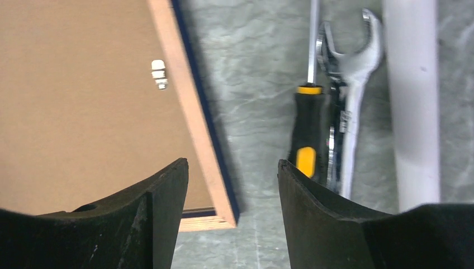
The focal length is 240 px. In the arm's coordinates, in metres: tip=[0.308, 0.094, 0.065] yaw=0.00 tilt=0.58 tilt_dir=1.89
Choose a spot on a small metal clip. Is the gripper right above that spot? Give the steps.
Small metal clip: at (159, 70)
Where the gripper would land: (248, 133)
Gap right in the image ≈ -0.070 m
Gap up in the image ≈ 0.052 m
Image right, in the arm's axes = (cos(yaw), sin(yaw)) = (cos(0.00), sin(0.00)) = (1.000, 0.000)
Image up, in the arm's axes = (-sin(yaw), cos(yaw)) = (0.000, 1.000)
Move = gap right · image right + gap up · image up = -0.070 · (1.000, 0.000) + 0.052 · (0.000, 1.000) = (-0.070, 0.052) m
New position = tip + move = (0.308, 0.094) + (-0.070, 0.052) = (0.238, 0.146) m
Length of the move = √((-0.070)² + 0.052²) = 0.087 m
Lined up (within 0.02 m)? 0.087 ≥ 0.02, so no
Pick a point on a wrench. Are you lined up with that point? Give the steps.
Wrench: at (347, 68)
Where the gripper would land: (248, 133)
Gap right in the image ≈ 0.070 m
Gap up in the image ≈ 0.055 m
Image right, in the arm's axes = (cos(yaw), sin(yaw)) = (cos(0.00), sin(0.00)) = (1.000, 0.000)
Image up, in the arm's axes = (-sin(yaw), cos(yaw)) = (0.000, 1.000)
Move = gap right · image right + gap up · image up = 0.070 · (1.000, 0.000) + 0.055 · (0.000, 1.000) = (0.070, 0.055) m
New position = tip + move = (0.308, 0.094) + (0.070, 0.055) = (0.378, 0.149) m
Length of the move = √(0.070² + 0.055²) = 0.089 m
Lined up (within 0.02 m)? 0.089 ≥ 0.02, so no
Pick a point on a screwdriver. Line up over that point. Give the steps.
Screwdriver: at (308, 135)
Where the gripper would land: (248, 133)
Gap right in the image ≈ 0.047 m
Gap up in the image ≈ 0.008 m
Image right, in the arm's axes = (cos(yaw), sin(yaw)) = (cos(0.00), sin(0.00)) = (1.000, 0.000)
Image up, in the arm's axes = (-sin(yaw), cos(yaw)) = (0.000, 1.000)
Move = gap right · image right + gap up · image up = 0.047 · (1.000, 0.000) + 0.008 · (0.000, 1.000) = (0.047, 0.008) m
New position = tip + move = (0.308, 0.094) + (0.047, 0.008) = (0.355, 0.102) m
Length of the move = √(0.047² + 0.008²) = 0.048 m
Lined up to begin with (within 0.02 m)? 0.048 ≥ 0.02, so no
